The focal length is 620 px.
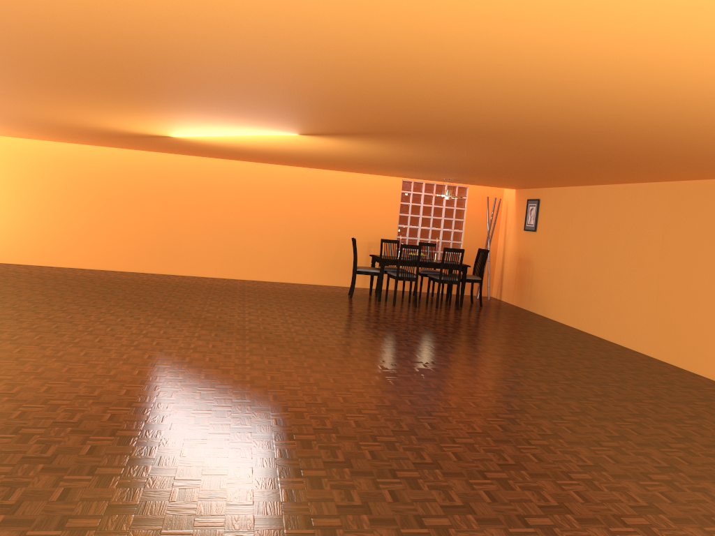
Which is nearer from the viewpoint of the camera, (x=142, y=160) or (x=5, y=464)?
(x=5, y=464)

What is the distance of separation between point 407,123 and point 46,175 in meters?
6.64

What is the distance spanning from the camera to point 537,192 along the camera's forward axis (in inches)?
342

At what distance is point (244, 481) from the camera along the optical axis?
2.53 m

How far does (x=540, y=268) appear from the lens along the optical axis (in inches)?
332

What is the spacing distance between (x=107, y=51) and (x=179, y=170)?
650 centimetres

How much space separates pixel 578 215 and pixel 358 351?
12.7ft

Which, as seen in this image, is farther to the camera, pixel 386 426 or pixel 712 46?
pixel 386 426

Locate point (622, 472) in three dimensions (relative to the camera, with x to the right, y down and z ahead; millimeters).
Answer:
(1288, 993, 3011)

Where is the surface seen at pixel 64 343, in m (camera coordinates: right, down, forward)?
(-2.13, 0.55, 4.50)

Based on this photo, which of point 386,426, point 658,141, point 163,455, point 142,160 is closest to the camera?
point 163,455

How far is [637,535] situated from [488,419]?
1298mm

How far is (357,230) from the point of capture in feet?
31.0

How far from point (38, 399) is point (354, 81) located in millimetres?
2328

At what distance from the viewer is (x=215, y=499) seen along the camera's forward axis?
236 centimetres

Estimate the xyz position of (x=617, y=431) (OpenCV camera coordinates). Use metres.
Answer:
(1.53, 0.96, 3.63)

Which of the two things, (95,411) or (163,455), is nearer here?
(163,455)

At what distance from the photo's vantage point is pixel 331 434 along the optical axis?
10.4ft

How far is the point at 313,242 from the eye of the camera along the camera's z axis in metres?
9.36

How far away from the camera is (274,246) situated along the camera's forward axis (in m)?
9.25

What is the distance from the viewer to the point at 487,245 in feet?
31.3

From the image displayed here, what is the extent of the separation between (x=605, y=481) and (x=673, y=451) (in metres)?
0.75

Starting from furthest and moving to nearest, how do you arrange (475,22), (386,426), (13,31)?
(386,426) → (13,31) → (475,22)
